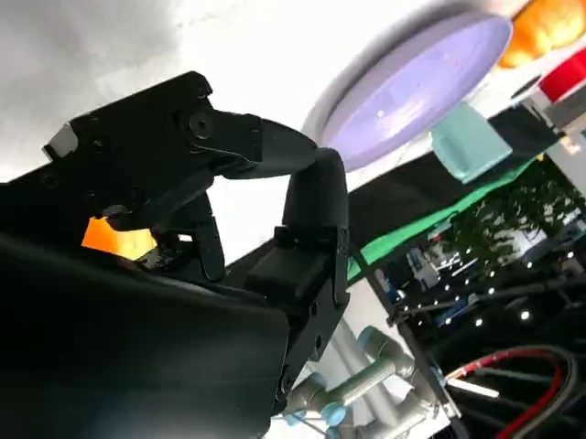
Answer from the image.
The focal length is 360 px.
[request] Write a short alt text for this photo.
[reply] A black robot gripper reaches over a white table near a lavender dish, with a robot arm and cables in the background.
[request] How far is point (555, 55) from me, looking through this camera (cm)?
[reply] The distance from the camera to point (555, 55) is 56.0 cm.
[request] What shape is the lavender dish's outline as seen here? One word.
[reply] Oval
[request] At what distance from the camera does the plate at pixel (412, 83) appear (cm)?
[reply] The plate at pixel (412, 83) appears at a camera distance of 33.7 cm.
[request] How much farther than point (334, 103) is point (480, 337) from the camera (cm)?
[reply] Depth-wise, point (480, 337) exceeds point (334, 103) by 501.3 cm.
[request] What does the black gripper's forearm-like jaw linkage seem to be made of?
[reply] It seems to be made of rigid black plastic or metal parts.
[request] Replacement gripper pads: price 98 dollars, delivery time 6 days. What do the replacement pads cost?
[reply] 98 dollars
